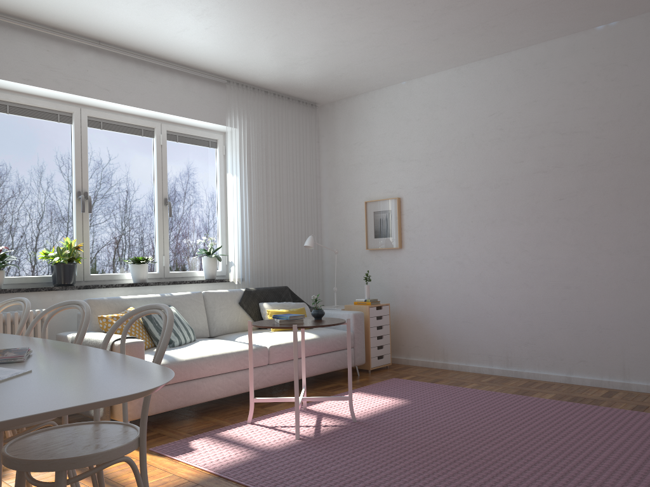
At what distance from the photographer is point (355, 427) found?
11.7 feet

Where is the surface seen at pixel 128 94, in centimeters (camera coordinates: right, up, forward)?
(-167, 135, 480)

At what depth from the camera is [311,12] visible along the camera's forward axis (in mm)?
4155

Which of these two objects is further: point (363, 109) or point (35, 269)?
point (363, 109)

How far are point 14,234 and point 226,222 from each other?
2029mm

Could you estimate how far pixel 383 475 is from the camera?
2738 mm

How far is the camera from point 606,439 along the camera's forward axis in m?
3.19

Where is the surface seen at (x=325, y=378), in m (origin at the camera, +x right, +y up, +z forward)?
(0.00, -1.15, 5.19)

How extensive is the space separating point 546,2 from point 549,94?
0.91 metres

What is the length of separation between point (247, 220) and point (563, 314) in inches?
120

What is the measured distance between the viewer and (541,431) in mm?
3357

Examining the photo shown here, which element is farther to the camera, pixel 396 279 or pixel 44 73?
pixel 396 279

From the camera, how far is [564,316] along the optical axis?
15.5 ft

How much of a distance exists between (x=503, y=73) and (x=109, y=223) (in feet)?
12.3

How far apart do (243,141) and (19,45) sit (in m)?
2.11

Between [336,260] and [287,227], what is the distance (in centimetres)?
74

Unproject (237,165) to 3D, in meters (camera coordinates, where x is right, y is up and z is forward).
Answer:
(-0.87, 0.87, 5.54)

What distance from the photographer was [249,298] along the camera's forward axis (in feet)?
17.1

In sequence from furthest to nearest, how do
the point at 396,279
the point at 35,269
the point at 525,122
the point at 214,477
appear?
the point at 396,279, the point at 525,122, the point at 35,269, the point at 214,477

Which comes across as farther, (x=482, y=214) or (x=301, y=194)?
(x=301, y=194)

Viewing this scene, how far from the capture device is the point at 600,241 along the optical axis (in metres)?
4.53

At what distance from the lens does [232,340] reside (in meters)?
4.71

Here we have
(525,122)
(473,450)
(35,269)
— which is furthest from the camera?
(525,122)
